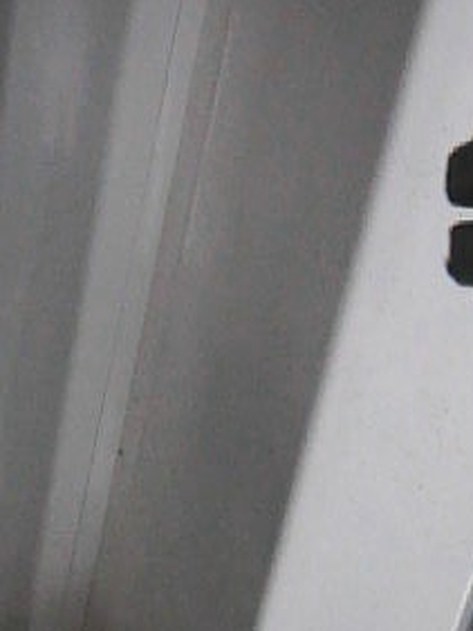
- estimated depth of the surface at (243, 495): 27.8 inches
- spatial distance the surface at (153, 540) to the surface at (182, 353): 5.8 inches
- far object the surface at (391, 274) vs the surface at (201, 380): the surface at (201, 380)
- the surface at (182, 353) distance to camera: 29.9 inches
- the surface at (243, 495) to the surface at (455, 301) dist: 9.5 inches
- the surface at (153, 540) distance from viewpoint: 32.2 inches
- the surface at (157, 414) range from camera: 31.3 inches
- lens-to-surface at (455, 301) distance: 20.5 inches
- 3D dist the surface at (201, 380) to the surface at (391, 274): 8.6 inches
